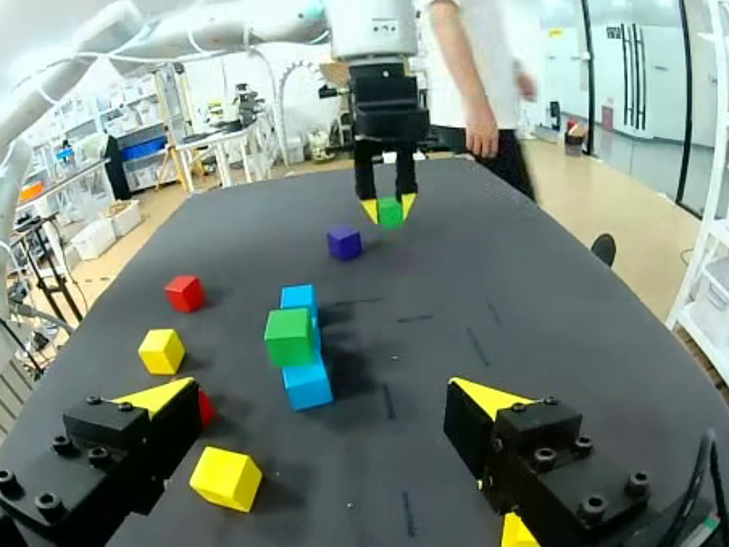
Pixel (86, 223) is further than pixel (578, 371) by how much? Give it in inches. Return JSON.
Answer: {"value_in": 106.9}
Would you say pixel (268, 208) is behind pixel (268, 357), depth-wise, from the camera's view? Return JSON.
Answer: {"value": true}
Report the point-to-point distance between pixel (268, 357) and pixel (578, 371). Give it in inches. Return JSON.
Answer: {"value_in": 10.5}
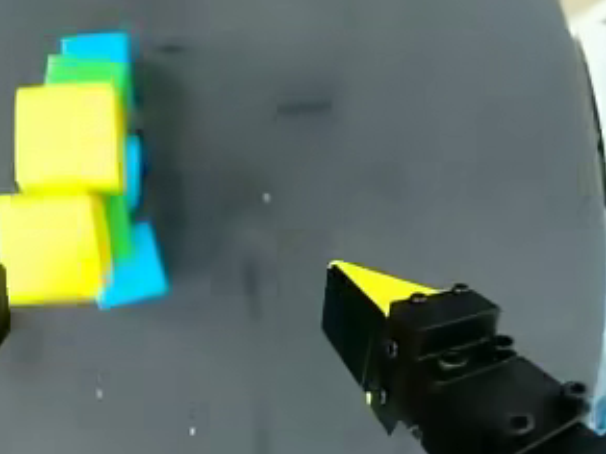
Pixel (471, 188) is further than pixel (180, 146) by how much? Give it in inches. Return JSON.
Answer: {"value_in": 2.1}
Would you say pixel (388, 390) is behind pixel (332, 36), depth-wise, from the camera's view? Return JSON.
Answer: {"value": false}
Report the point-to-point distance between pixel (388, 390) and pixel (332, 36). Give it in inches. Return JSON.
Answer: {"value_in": 7.8}
